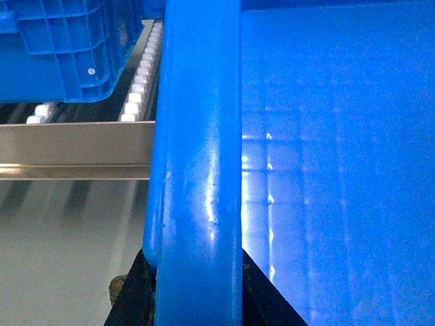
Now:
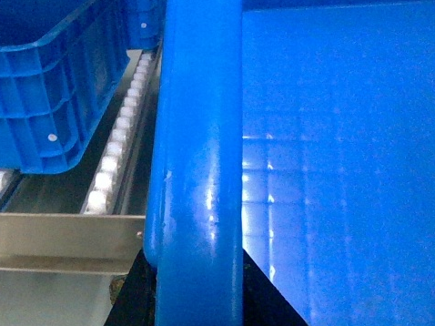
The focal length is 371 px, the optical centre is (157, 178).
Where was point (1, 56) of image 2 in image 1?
[56, 0]
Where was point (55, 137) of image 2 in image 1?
[93, 71]
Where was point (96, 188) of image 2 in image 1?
[124, 113]
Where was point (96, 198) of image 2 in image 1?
[126, 119]
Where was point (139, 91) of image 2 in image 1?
[154, 50]
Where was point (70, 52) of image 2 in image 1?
[105, 3]
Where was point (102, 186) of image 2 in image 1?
[129, 112]
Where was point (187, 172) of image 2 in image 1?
moved
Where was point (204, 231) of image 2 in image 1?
moved
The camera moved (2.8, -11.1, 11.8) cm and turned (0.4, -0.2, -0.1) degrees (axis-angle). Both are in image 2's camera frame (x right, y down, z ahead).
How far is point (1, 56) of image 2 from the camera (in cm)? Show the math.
Same point in image 1: (56, 0)
Lens distortion: small
Corrected for the turn = (56, 0) rotated by (-0.4, 0.2, 0.1) degrees = (58, 3)
Disparity in x = 58 − 1 = 57 px
Pixels from centre = 58 − 157 = -99 px
Depth = (focal length × move right − pixels from centre × move ahead) / disparity = (371 × 2.8 − (-99) × 11.8) / 57 = (1038.8 − (-1168.2)) / 57 = 2207 / 57 = 38.7 cm
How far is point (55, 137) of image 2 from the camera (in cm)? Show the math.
Same point in image 1: (93, 71)
Lens distortion: small
Corrected for the turn = (93, 71) rotated by (-0.4, 0.2, 0.1) degrees = (95, 74)
Disparity in y = 74 − 137 = -63 px
Pixels from centre = 74 − 178 = -104 px
Depth = (focal length × move down − pixels from centre × move ahead) / disparity = (371 × (-11.1) − (-104) × 11.8) / (-63) = (-4118.1 − (-1227.2)) / (-63) = -2890.9 / (-63) = 45.9 cm
